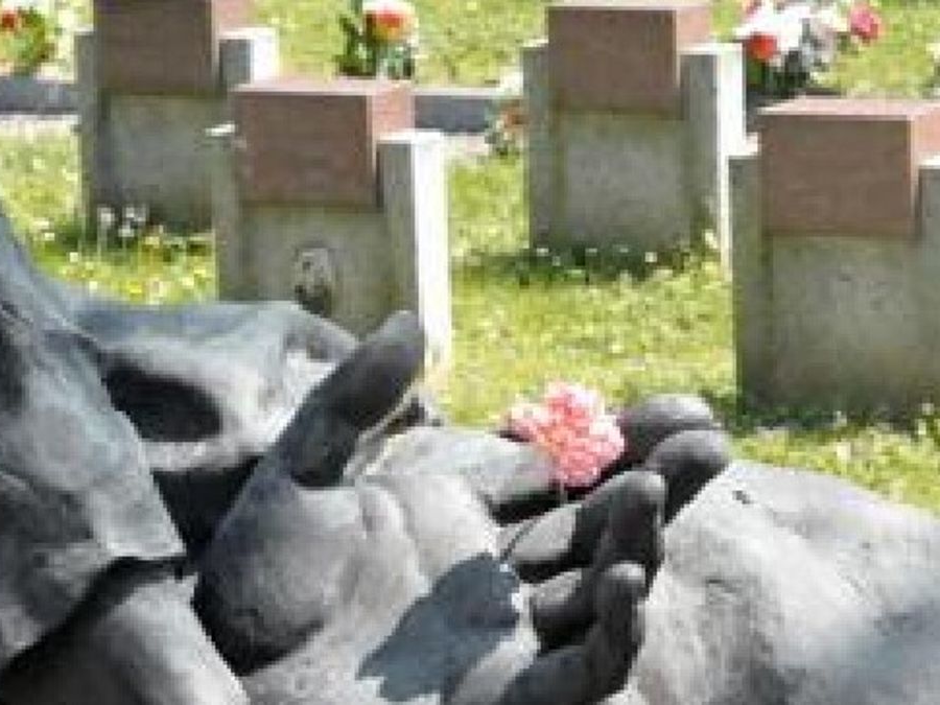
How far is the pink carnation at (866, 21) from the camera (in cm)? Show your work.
Endpoints: (863, 0), (863, 43)
Real size ≈ 13.8 cm
Size in pixels = 43 - 0 = 43 px
Focal length ≈ 3990 px
Depth = focal length * real size / size in pixels = 3990 * 13.8 / 43 = 1280.5 cm
